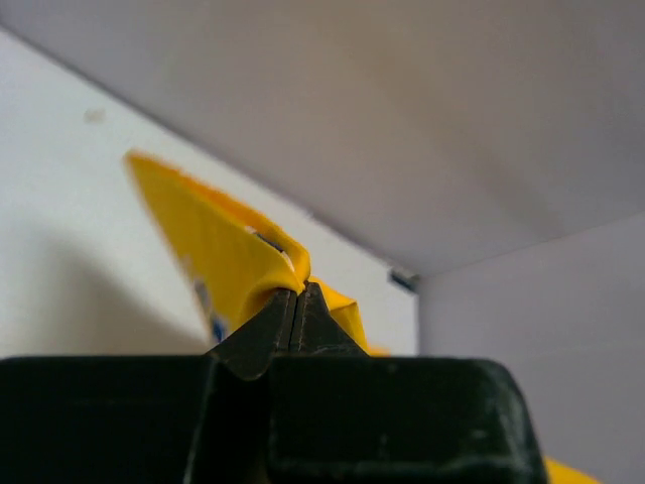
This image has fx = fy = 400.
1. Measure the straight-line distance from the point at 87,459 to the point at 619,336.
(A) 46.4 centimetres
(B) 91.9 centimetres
B
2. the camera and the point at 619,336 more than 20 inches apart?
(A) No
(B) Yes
B
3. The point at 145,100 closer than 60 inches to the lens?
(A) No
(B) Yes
B
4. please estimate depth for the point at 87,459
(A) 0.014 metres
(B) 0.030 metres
B
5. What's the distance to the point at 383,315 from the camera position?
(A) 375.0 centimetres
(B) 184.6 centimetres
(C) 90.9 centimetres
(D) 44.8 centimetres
C
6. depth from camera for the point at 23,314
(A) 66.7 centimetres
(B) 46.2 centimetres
B
